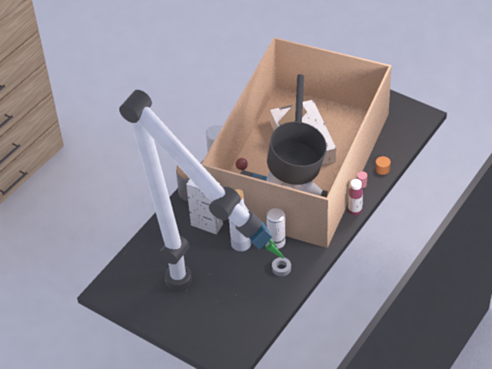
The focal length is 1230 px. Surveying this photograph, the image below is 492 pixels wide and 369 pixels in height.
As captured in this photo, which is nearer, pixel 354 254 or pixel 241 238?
pixel 241 238

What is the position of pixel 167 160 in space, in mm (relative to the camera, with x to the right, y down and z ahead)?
(-335, -103, 5208)

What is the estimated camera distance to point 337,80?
4.010m

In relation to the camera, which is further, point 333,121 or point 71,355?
point 71,355

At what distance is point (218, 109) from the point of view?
17.713 feet

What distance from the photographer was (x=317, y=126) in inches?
154.58

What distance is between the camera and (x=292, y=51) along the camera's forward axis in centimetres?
399.6

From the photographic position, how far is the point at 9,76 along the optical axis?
475.2 centimetres

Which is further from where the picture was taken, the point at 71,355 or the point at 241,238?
the point at 71,355

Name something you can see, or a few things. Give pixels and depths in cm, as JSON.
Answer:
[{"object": "bottle", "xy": [355, 197], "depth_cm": 370.1}, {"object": "cylinder", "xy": [383, 165], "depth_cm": 384.5}]

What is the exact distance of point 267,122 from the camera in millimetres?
4036

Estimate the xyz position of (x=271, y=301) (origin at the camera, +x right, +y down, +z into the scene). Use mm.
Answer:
(75, 340, 3557)

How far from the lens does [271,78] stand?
13.346ft

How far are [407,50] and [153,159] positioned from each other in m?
2.630

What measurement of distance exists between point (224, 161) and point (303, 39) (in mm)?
1984

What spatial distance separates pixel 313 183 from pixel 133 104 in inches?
31.08

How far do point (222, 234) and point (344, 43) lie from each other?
2147 mm

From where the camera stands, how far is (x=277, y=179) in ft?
12.090
